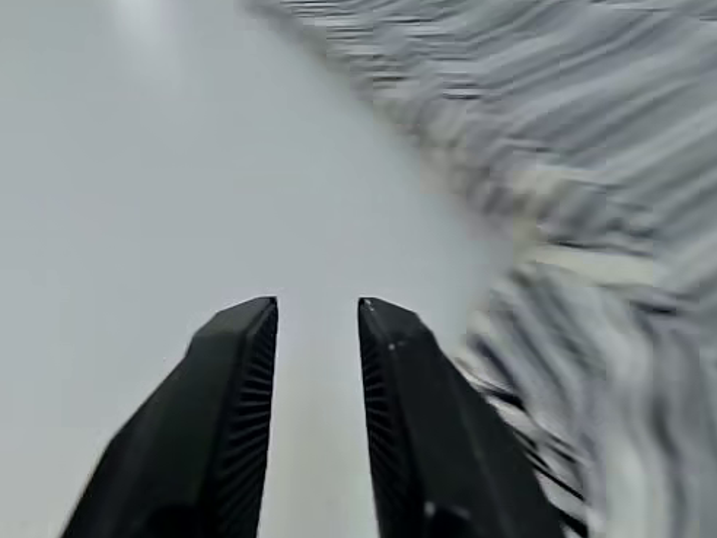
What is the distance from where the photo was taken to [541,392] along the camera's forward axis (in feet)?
0.385

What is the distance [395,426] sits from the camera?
0.059 m

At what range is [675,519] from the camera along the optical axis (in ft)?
0.303

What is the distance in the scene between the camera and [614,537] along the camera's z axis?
0.091 metres

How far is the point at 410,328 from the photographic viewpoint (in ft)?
0.252

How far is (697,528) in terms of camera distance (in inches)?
3.59

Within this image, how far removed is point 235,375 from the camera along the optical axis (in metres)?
0.065

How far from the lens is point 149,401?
0.061 meters

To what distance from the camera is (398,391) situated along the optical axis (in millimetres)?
63
